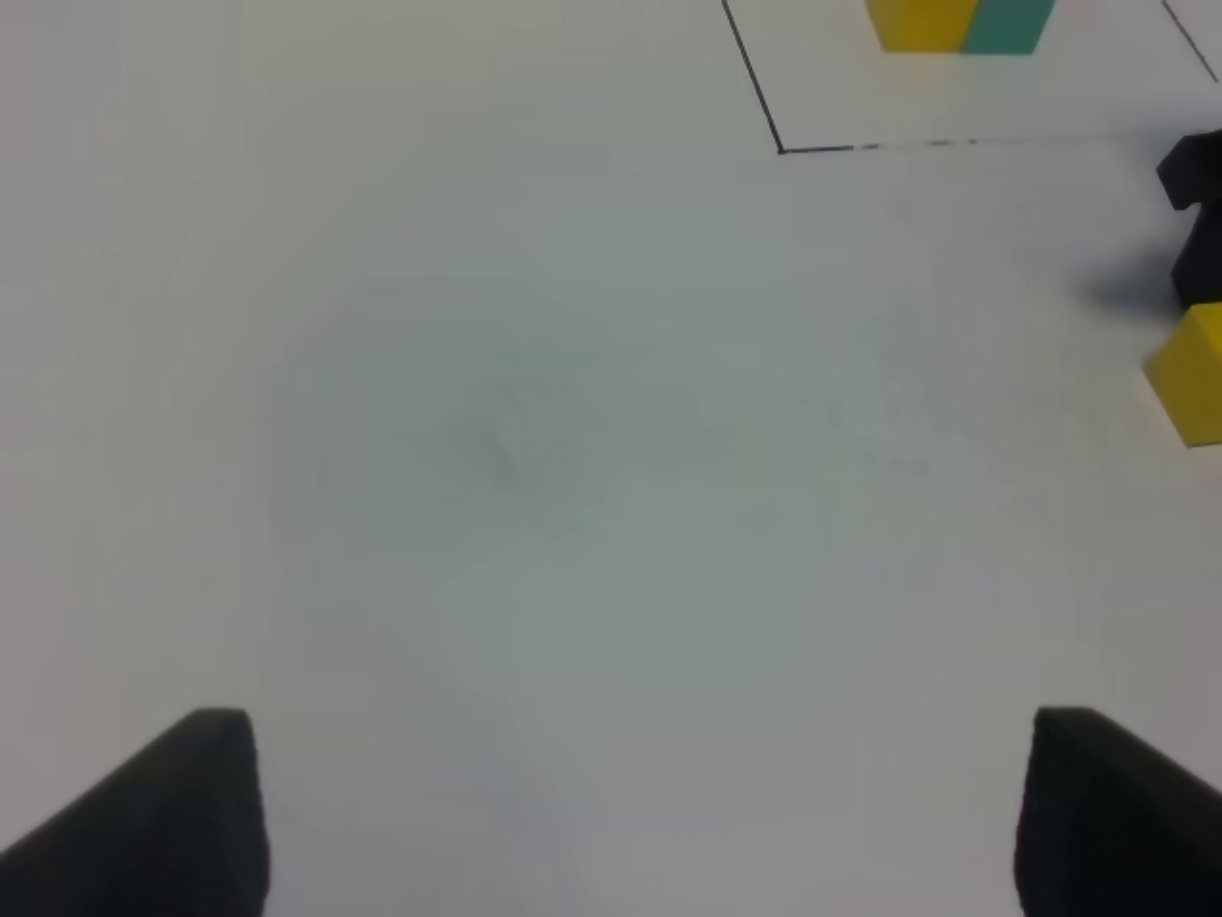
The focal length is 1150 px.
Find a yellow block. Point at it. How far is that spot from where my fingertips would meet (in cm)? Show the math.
Where the fingertips would meet: at (653, 748), depth ≈ 12.4 cm
Yellow block: at (1186, 371), depth ≈ 43.6 cm
Ahead = object depth − fingertip depth = 43.6 − 12.4 = 31.2 cm
Right of the fingertips ≈ 20.7 cm
Down from the fingertips ≈ -6.5 cm
Total distance = √(ahead² + right² + down²) = √(31.2² + 20.7² + (-6.5)²) = 38.0 cm
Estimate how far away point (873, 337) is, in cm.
45.6
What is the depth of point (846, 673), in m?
0.375
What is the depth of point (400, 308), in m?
0.440
